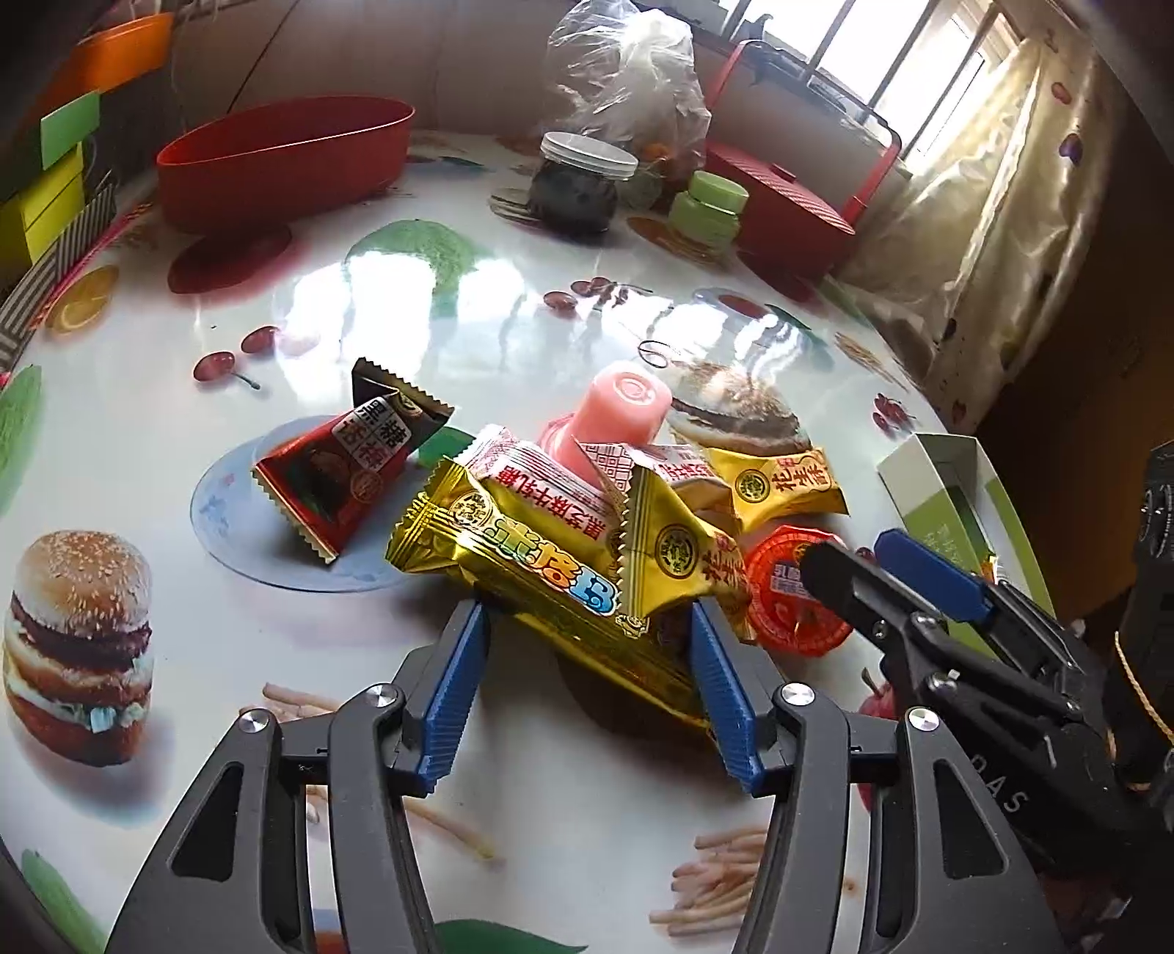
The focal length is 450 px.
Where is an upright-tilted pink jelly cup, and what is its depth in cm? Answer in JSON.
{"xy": [625, 402], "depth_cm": 13.7}
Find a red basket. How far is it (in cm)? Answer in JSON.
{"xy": [275, 164], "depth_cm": 16.3}
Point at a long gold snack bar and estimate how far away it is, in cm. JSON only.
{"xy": [454, 528], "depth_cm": 11.6}
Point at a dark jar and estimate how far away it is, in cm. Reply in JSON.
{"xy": [572, 187], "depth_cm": 25.9}
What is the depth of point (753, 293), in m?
0.319
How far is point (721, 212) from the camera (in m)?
0.303
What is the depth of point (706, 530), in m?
0.125
